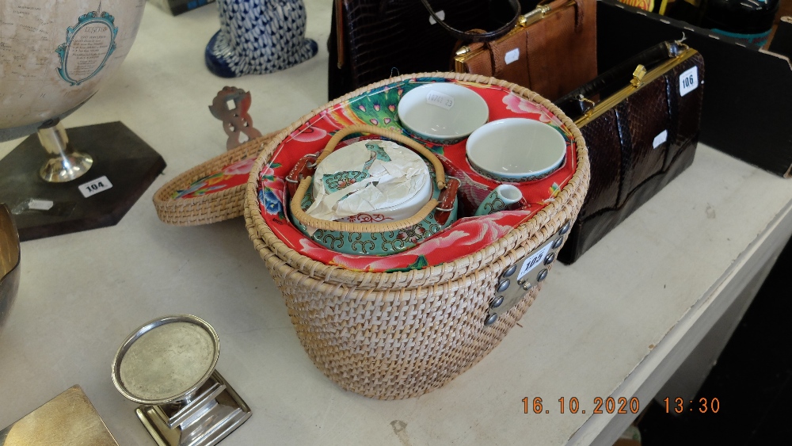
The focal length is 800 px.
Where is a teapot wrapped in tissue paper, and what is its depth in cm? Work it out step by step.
Pixel: (372, 195)
Edge pixels: (291, 195), (455, 193)
Size in pixels = √((455 − 291)² + (195 − 193)²) = 164 px
Real size ≈ 11.3 cm
Depth = focal length × real size / size in pixels = 800 × 11.3 / 164 = 55.1 cm
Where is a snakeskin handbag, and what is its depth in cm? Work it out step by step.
Pixel: (633, 135)
Edge pixels: (573, 261), (678, 41)
Size in pixels = √((678 − 573)² + (261 − 41)²) = 244 px
Real size ≈ 21.6 cm
Depth = focal length × real size / size in pixels = 800 × 21.6 / 244 = 70.8 cm
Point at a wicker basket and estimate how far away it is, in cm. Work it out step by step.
Pixel: (406, 303)
Edge pixels: (299, 339), (582, 201)
Size in pixels = √((582 − 299)² + (339 − 201)²) = 315 px
Real size ≈ 21.1 cm
Depth = focal length × real size / size in pixels = 800 × 21.1 / 315 = 53.6 cm
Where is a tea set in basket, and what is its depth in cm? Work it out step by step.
Pixel: (401, 222)
Edge pixels: (164, 219), (585, 187)
Size in pixels = √((585 − 164)² + (219 − 187)²) = 422 px
Real size ≈ 29.8 cm
Depth = focal length × real size / size in pixels = 800 × 29.8 / 422 = 56.5 cm
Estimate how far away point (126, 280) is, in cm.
71.5
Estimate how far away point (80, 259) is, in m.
0.736
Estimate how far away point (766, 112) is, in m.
0.767
